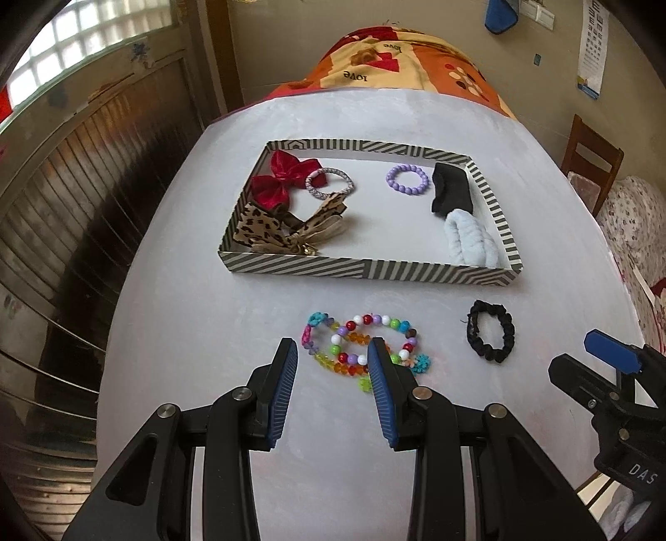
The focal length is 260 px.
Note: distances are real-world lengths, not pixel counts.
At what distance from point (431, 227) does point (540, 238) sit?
20.2 centimetres

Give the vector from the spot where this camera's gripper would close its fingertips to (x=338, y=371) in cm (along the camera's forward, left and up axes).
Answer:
(8.1, -0.5, -4.5)

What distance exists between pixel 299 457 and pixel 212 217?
0.993 ft

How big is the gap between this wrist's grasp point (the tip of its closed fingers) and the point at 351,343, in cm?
10.1

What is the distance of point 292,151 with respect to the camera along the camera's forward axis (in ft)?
1.211

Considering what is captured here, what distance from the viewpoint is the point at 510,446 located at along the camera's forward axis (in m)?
0.050

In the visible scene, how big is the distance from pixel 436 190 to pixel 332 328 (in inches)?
9.61

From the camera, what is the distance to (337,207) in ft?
0.952

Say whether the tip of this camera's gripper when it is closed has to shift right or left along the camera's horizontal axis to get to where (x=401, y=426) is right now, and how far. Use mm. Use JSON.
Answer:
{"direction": "right", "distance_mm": 21}

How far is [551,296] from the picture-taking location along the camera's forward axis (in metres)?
0.250

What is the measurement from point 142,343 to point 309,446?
209mm

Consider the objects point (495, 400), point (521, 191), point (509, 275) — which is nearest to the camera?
point (495, 400)

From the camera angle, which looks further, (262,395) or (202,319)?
(202,319)

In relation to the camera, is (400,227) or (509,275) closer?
(509,275)

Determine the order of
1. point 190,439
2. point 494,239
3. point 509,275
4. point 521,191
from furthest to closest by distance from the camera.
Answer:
point 521,191, point 494,239, point 509,275, point 190,439

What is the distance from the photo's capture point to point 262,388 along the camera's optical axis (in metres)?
0.080

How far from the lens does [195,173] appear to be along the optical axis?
368mm

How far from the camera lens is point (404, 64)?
435mm

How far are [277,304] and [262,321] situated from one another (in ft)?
0.073

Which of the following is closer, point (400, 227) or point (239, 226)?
point (239, 226)

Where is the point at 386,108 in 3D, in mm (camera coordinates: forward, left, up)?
(411, -104, 331)

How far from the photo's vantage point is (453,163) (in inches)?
14.04

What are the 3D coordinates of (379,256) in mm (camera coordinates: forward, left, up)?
(278, -51, 24)

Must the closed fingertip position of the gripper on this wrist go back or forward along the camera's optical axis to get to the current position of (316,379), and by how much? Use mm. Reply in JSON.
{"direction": "forward", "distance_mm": 81}

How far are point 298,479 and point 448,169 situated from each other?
41.5 cm

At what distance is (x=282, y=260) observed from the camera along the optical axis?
9.44 inches

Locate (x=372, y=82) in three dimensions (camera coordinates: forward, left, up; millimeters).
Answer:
(431, -86, 428)
